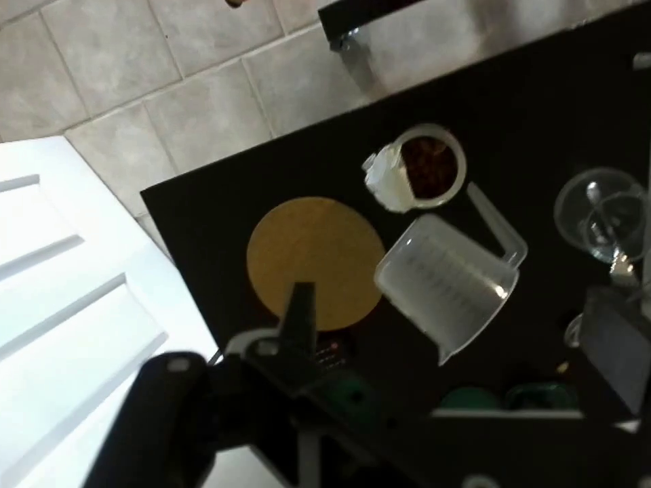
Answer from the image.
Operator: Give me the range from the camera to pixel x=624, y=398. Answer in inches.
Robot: 5.1 inches.
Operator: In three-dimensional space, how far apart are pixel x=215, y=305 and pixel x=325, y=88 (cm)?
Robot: The distance is about 81.6 centimetres.
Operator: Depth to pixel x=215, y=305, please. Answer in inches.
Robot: The depth is 27.3 inches.
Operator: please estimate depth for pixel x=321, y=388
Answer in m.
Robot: Estimated at 0.093 metres.
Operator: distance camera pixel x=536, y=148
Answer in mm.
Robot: Roughly 546 millimetres.
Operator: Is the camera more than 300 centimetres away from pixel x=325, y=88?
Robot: no
